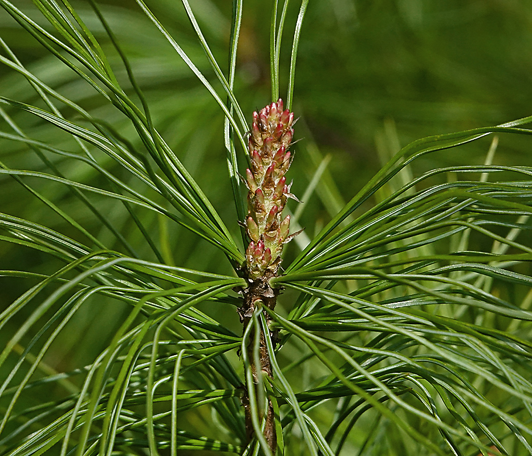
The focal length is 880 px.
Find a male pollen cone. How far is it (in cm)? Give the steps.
Pixel: (268, 189)
Endpoints: (261, 276), (273, 104)
Apparent size = √((273 − 261)² + (276 − 104)²) = 172 px
True size ≈ 3.7 cm
Distance from the camera = focal length × true size / apparent size = 880 × 3.7 / 172 = 18.9 cm
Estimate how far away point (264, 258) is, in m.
0.187
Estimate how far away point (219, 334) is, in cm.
18.9
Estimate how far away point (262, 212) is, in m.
0.188
